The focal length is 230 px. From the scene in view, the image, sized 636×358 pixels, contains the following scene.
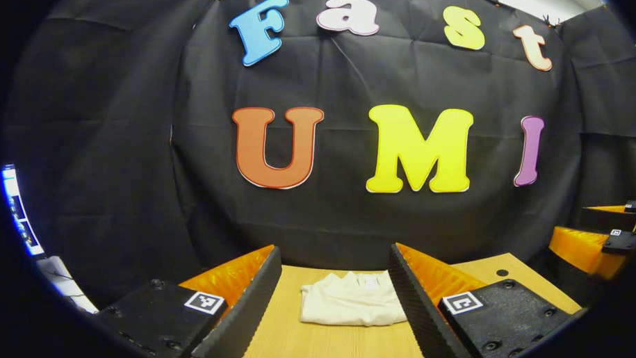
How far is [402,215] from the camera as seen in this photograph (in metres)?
0.721

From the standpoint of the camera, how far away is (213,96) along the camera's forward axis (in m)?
0.755

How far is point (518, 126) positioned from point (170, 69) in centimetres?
144.9

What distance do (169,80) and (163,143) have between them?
1.033ft

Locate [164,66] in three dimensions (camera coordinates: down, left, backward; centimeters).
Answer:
(-52.4, 70.1, -68.2)

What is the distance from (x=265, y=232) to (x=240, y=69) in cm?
70.7

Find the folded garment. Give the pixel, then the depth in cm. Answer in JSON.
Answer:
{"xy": [349, 307], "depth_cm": 50.8}

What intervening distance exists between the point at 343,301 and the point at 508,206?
747 millimetres

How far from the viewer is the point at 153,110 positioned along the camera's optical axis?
0.709 metres

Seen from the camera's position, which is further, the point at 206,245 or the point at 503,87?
the point at 206,245

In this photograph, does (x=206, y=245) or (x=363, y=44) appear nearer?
(x=363, y=44)

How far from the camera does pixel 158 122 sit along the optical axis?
74.3cm

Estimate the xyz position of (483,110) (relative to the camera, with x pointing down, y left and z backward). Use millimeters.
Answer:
(-266, -596, -604)

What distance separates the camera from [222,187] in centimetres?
78.3

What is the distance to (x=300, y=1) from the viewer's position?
0.651m

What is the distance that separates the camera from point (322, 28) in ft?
2.164

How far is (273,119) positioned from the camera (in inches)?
29.06
